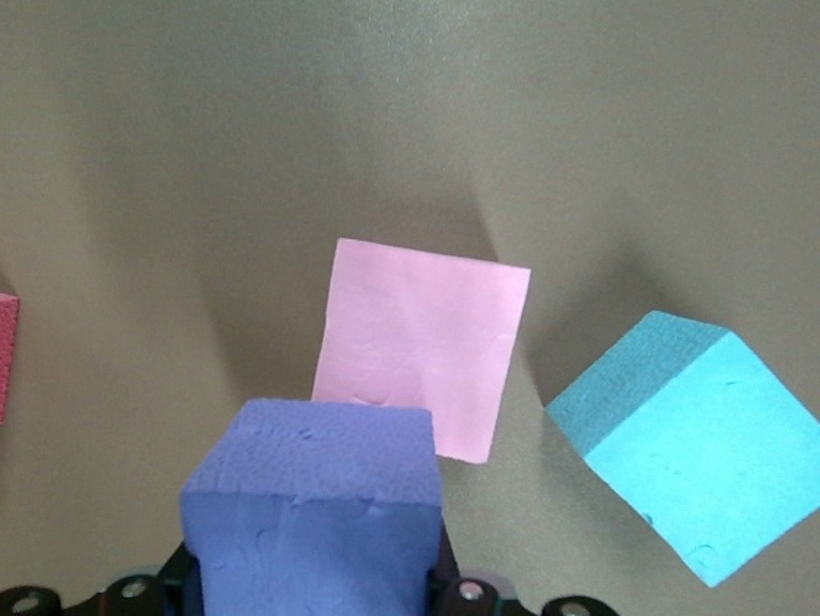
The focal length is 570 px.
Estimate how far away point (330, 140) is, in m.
0.226
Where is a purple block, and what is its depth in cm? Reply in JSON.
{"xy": [312, 505], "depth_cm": 12.3}
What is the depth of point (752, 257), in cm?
21.9
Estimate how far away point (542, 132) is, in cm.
21.9
